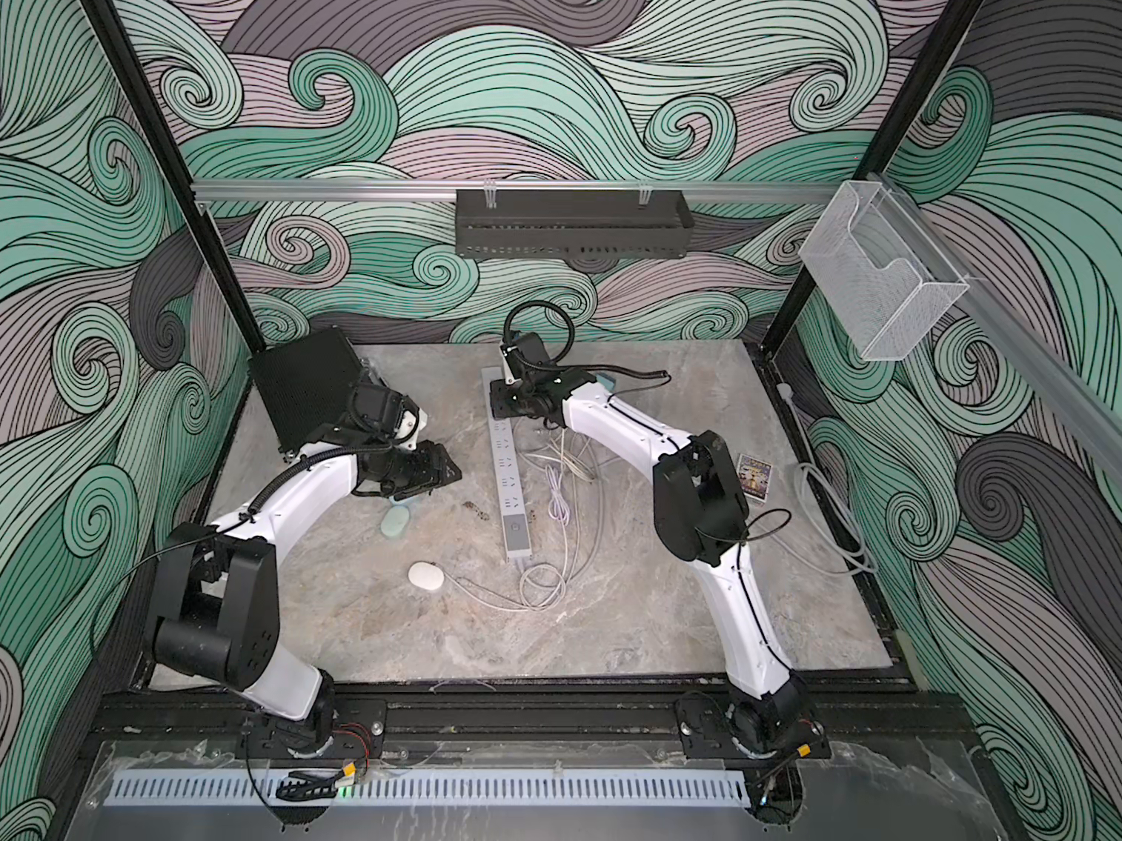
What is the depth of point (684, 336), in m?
1.26
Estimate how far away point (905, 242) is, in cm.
84.0
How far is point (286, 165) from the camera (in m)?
0.96
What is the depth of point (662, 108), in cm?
87.8
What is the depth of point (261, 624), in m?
0.46
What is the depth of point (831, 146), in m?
0.93
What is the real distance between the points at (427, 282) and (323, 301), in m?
0.23
